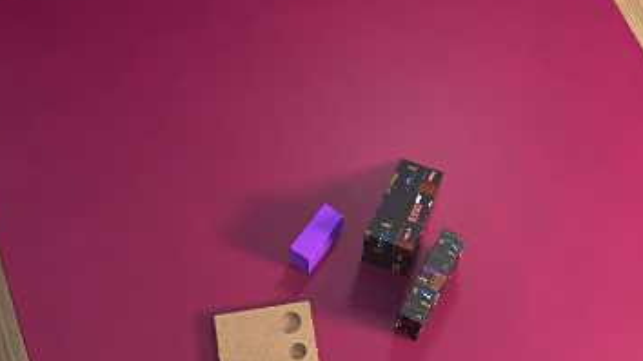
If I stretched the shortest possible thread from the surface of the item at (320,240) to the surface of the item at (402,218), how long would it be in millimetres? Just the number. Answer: 34
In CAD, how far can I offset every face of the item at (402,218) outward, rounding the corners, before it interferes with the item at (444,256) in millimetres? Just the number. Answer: 18
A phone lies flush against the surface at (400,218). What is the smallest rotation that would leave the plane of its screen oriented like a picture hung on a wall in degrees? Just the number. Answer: 61
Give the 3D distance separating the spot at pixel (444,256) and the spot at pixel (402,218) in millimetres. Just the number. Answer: 68
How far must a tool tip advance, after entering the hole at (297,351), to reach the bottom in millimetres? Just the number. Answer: 8
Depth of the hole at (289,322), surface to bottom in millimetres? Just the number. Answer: 8
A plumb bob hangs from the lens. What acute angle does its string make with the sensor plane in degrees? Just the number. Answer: 64
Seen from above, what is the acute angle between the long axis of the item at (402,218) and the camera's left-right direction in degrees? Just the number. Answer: 69
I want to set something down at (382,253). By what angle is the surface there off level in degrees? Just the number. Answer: 90
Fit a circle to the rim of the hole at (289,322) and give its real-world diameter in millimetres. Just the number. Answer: 27
